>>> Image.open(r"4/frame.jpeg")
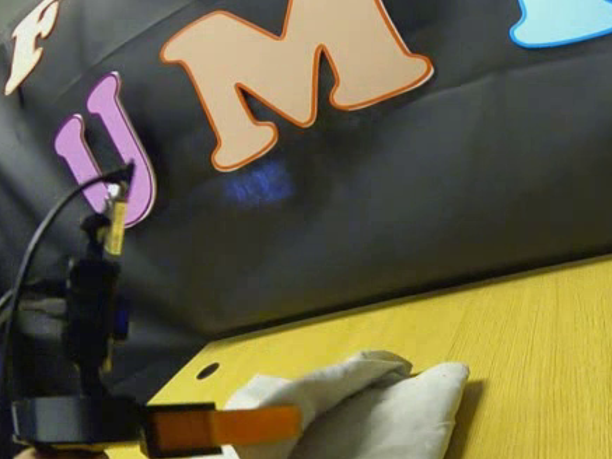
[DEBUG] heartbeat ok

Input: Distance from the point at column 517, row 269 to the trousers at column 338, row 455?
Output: 43.9cm.
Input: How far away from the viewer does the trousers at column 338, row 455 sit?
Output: 35.6cm.
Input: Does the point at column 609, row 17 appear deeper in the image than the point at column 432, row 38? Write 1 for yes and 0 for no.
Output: 0
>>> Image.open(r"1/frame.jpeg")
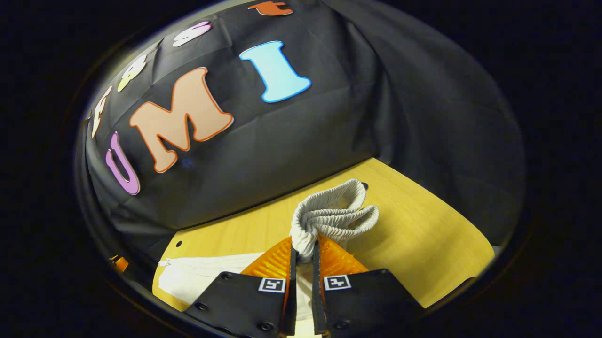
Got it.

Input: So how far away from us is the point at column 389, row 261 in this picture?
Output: 20.6cm.
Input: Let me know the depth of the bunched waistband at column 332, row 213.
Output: 16.7cm.
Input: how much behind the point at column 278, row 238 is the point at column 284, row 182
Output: 19.4cm.
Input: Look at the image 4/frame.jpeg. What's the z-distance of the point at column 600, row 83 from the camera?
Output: 46.8cm.
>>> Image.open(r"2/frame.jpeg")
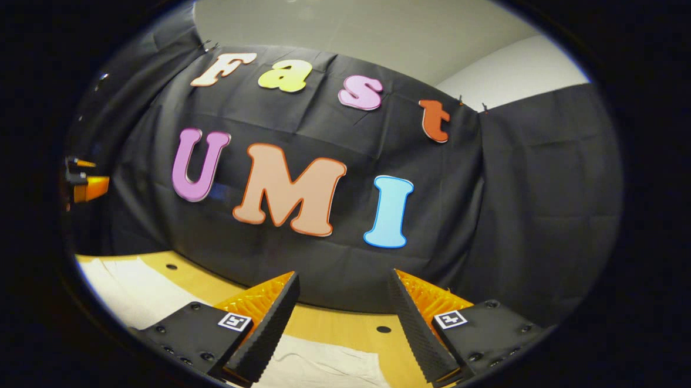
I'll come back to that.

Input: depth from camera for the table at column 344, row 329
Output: 52.1cm.
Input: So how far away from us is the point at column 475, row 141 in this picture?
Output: 89.2cm.
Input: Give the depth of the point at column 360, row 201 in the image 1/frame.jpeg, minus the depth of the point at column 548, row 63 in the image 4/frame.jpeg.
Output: -28.8cm.
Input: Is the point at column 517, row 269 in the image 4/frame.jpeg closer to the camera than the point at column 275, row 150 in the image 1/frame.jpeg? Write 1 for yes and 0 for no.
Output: 0
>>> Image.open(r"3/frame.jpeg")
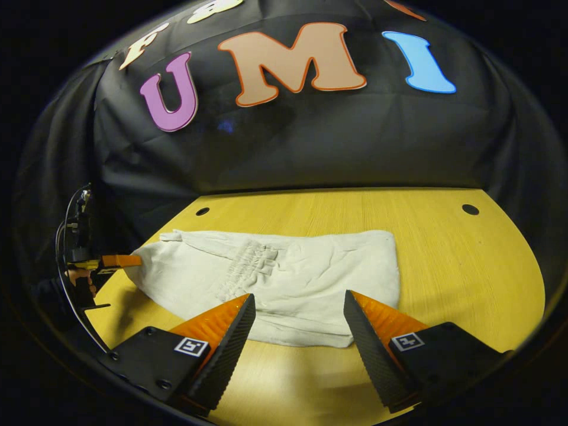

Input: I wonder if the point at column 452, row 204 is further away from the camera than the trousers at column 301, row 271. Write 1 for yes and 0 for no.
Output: 1
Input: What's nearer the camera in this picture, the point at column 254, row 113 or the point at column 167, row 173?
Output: The point at column 254, row 113.
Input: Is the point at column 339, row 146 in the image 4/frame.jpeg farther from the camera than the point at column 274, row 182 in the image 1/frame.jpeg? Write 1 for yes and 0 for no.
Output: 1
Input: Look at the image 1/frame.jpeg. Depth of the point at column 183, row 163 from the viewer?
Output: 43.9cm.
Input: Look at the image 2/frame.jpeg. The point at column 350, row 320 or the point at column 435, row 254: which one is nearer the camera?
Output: The point at column 350, row 320.
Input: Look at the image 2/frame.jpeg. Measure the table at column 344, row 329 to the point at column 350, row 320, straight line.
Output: 8.0cm.
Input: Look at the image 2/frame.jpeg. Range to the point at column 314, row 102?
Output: 69.6cm.
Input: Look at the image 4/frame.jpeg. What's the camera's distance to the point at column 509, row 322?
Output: 50.3cm.
